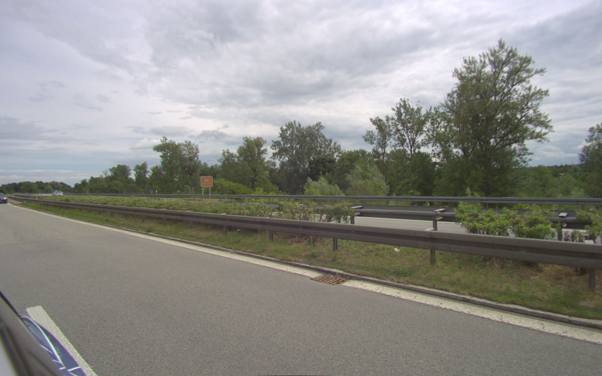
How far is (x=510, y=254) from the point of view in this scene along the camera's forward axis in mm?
4236

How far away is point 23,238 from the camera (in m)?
10.1

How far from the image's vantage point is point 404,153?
2409 inches

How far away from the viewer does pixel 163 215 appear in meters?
11.1

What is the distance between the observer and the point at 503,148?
135 feet

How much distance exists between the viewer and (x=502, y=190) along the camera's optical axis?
3682 centimetres

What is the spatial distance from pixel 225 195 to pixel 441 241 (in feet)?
123

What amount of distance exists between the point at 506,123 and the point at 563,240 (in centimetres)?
4046

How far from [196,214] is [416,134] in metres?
49.3

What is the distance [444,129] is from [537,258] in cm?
4878

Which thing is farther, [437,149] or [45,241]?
[437,149]

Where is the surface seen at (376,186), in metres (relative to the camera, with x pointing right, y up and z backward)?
(7.85, 0.07, -30.53)

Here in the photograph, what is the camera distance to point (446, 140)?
4718 centimetres

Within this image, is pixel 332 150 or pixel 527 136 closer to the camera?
pixel 527 136

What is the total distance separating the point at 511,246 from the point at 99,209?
1759 cm

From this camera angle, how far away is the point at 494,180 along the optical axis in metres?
40.3

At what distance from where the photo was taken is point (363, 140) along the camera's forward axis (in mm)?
66134

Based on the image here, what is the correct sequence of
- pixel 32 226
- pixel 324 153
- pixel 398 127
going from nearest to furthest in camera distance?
pixel 32 226 < pixel 398 127 < pixel 324 153

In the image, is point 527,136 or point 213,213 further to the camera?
point 527,136

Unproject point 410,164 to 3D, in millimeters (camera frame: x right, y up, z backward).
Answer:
(22713, 4426, -61960)

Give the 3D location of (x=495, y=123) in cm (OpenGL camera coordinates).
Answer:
(2414, 749, -3799)

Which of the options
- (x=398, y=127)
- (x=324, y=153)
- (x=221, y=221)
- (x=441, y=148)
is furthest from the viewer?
(x=324, y=153)

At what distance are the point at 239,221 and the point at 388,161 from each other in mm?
61244
